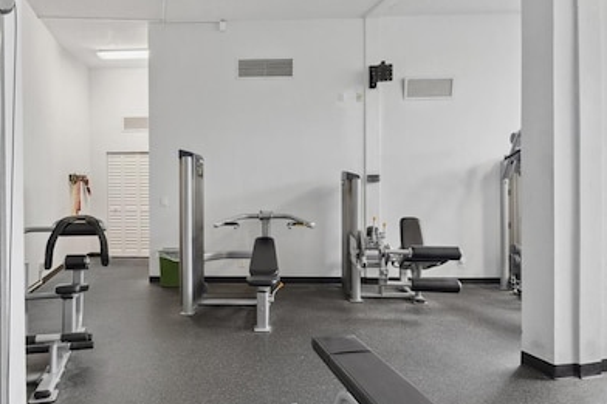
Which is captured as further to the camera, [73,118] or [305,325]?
[73,118]

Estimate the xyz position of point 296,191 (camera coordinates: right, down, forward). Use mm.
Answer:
(-130, -133, 5352)

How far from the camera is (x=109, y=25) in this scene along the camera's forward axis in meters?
5.11

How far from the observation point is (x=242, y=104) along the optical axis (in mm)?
5283

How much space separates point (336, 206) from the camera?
5.42m

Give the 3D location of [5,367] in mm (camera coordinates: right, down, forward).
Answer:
(-961, 533, 1215)

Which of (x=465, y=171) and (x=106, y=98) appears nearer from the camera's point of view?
(x=465, y=171)

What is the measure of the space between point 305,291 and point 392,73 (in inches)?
112

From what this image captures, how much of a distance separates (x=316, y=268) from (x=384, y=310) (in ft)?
4.21

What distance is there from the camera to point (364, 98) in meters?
5.37

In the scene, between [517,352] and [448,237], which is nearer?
[517,352]

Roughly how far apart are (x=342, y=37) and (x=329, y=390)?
4336 millimetres

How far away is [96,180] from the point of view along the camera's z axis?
6791mm

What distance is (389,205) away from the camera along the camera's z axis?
213 inches

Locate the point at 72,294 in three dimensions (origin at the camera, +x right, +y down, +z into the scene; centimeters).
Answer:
(-154, 61, 257)

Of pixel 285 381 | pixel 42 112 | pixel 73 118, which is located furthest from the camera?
pixel 73 118

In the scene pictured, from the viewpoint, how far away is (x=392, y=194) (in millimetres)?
5423

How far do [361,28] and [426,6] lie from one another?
0.75 meters

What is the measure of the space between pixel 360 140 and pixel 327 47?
4.04 feet

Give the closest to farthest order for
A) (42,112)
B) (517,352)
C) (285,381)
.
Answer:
(285,381) → (517,352) → (42,112)

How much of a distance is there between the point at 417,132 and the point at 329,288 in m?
2.21

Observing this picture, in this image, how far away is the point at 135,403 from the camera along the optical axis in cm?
214

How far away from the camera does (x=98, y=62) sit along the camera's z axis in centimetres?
652
